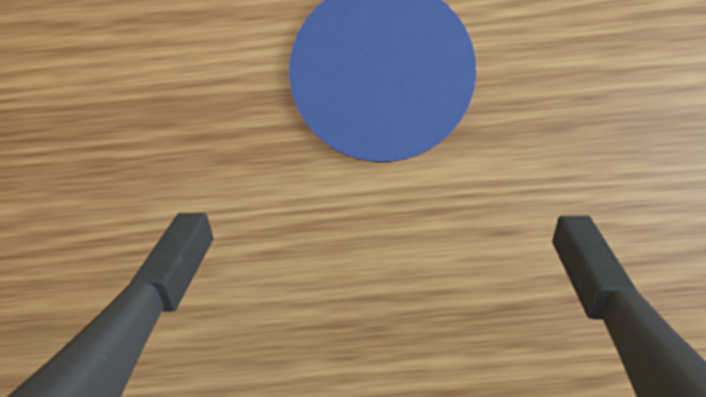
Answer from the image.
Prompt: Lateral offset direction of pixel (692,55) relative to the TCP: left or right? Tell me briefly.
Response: From what I can see, right.

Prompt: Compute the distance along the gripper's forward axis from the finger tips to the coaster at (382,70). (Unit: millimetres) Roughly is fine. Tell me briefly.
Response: Around 129 millimetres to go.

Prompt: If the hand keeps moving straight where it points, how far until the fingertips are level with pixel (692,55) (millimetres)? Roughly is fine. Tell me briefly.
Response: 141 millimetres in the pointing direction.

